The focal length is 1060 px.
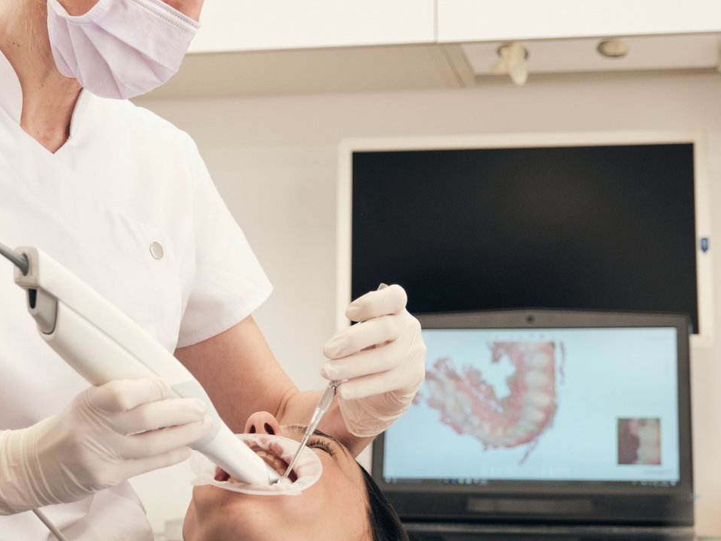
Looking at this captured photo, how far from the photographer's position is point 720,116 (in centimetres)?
238

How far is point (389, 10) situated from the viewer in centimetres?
209

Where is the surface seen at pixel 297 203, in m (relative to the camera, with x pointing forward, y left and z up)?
(2.50, 0.15, 0.16)

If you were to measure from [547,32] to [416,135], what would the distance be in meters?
0.49

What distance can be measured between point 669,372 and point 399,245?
2.01ft

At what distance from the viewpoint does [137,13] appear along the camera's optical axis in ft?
3.95

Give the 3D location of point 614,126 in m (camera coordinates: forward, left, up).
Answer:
(2.41, -0.56, 0.32)

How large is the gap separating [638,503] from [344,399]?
1010 millimetres

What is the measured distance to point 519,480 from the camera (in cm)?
210

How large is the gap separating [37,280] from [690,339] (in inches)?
64.4

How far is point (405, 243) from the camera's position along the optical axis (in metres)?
2.35

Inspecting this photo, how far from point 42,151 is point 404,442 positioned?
1133 mm

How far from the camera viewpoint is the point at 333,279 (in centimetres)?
246

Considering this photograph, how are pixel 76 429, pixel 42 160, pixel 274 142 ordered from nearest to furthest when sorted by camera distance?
pixel 76 429, pixel 42 160, pixel 274 142

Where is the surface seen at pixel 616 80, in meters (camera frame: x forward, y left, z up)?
(2.41, -0.56, 0.42)

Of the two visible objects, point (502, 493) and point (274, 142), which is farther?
point (274, 142)

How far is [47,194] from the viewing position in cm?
121

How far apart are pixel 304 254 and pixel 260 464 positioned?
1.34 metres

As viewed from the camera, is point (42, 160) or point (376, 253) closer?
point (42, 160)

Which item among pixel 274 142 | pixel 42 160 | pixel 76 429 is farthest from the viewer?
pixel 274 142

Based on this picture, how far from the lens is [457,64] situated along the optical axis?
7.42 feet

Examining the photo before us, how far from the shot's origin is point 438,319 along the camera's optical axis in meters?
2.20

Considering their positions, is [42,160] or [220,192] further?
[220,192]
